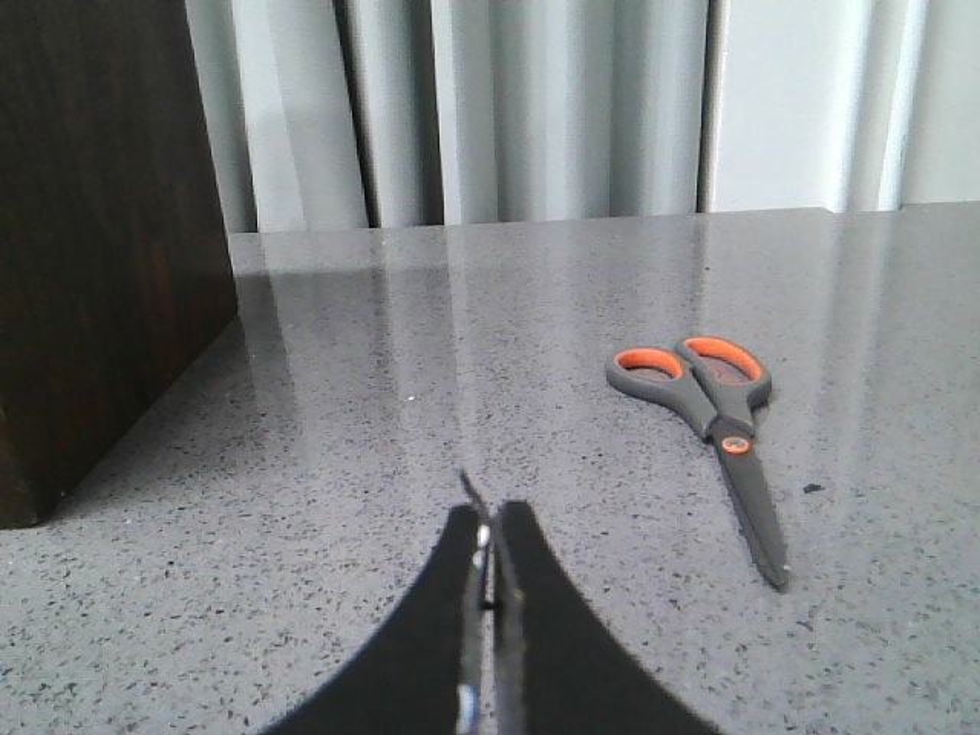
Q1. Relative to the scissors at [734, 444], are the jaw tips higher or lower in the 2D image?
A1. Lower

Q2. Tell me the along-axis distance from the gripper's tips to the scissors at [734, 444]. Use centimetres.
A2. 17.8

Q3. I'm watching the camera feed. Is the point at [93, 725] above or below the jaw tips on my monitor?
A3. Below

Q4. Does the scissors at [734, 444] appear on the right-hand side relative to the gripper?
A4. Yes

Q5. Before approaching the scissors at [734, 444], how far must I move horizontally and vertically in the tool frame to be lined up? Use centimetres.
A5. 10.1 right, 7.5 down

